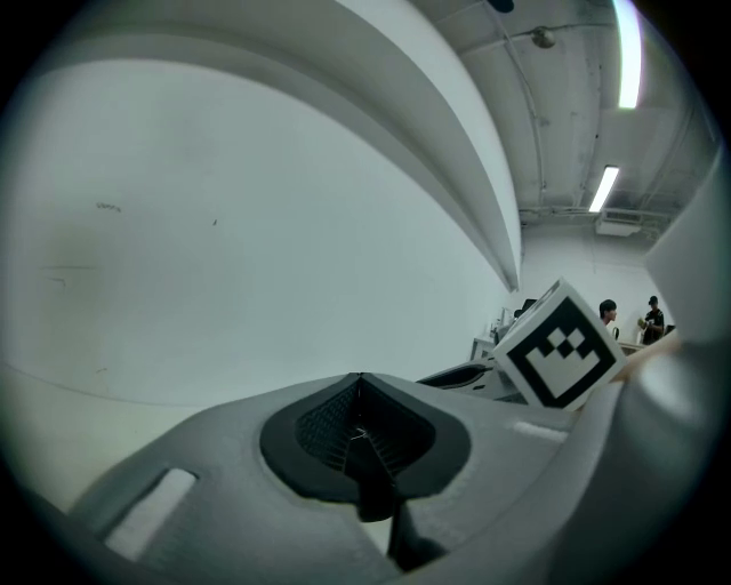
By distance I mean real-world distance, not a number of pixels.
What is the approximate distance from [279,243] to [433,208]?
52.6 centimetres

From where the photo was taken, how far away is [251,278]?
0.772 ft

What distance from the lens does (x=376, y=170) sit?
36.9cm

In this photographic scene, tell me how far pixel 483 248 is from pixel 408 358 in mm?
1005

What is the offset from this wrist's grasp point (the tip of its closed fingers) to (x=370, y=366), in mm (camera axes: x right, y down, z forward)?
(8, 142, 314)

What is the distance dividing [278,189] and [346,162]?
16.4 centimetres

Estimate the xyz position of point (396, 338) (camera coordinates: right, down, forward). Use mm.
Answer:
(94, 139, 481)

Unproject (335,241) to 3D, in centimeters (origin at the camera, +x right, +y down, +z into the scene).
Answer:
(-5.6, -9.5, 32.2)

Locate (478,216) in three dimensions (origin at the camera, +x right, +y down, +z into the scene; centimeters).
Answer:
(64.3, -42.1, 82.9)

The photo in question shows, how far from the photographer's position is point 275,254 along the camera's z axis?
25.5cm

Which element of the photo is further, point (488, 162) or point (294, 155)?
point (488, 162)

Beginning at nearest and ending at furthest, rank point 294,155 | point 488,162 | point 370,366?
1. point 294,155
2. point 370,366
3. point 488,162

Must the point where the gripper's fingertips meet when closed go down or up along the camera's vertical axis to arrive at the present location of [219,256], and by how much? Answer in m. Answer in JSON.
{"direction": "up", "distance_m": 0.102}

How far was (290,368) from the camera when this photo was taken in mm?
289

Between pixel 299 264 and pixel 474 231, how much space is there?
101.0cm

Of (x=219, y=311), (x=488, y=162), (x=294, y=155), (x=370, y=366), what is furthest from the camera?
(x=488, y=162)

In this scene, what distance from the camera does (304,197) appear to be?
27.1cm

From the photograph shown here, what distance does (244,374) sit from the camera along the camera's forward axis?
23.5 cm

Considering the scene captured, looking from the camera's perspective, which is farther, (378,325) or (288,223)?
(378,325)

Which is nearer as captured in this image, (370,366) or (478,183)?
(370,366)

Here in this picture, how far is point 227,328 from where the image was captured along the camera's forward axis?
0.217 metres

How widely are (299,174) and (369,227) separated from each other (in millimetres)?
182

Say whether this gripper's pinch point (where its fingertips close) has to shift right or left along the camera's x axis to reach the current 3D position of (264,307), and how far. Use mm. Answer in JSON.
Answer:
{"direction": "left", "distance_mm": 168}

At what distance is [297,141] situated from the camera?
24.3 centimetres

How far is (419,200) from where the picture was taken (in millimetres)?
492

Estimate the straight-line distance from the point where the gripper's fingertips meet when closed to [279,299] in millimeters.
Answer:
219

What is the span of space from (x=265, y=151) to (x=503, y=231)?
127.2 centimetres
